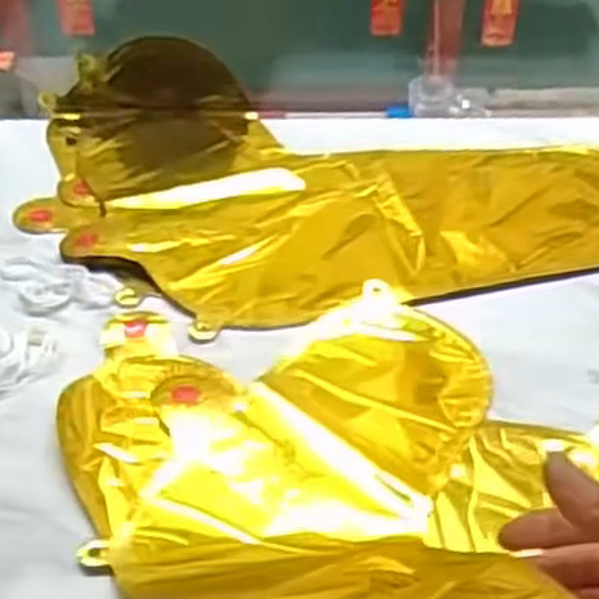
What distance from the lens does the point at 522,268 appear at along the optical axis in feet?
2.018

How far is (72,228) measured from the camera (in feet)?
2.081

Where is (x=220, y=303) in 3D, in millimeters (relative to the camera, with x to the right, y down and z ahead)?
(-47, 3, 583)

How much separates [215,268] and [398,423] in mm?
159

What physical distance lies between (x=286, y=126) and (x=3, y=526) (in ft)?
1.354

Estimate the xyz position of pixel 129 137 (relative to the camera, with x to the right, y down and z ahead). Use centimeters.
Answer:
(-12.3, -11.7, 72.0)

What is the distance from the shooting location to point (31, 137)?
2.361 ft

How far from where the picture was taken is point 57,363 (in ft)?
1.788

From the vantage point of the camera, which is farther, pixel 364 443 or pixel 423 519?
pixel 364 443

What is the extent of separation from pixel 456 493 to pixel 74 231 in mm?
305

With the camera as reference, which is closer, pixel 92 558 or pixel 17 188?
pixel 92 558

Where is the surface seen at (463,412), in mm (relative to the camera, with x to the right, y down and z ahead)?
(89, 61, 521)

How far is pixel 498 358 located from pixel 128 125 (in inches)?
13.36

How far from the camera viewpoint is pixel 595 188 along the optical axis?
678 mm

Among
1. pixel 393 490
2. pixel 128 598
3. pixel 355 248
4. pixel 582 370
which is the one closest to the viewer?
pixel 128 598

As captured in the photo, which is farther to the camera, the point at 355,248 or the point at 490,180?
the point at 490,180

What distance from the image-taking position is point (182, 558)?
0.447 metres

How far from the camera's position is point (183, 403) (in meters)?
0.518

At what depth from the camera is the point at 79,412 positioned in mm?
504

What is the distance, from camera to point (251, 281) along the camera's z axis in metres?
0.594

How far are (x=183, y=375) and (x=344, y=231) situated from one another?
15.5 cm

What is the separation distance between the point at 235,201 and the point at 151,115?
12.4 centimetres

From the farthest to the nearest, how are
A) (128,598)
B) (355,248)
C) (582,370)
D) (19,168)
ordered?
(19,168), (355,248), (582,370), (128,598)
